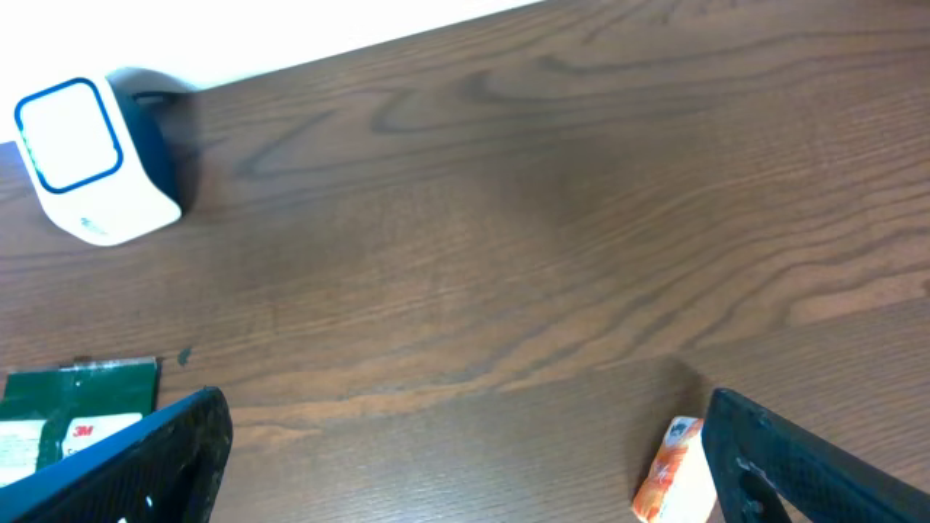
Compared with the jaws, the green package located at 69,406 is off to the left.
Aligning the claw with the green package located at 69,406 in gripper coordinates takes 12.8 in left and 7.9 in down.
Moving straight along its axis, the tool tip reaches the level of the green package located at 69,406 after 8.9 in.
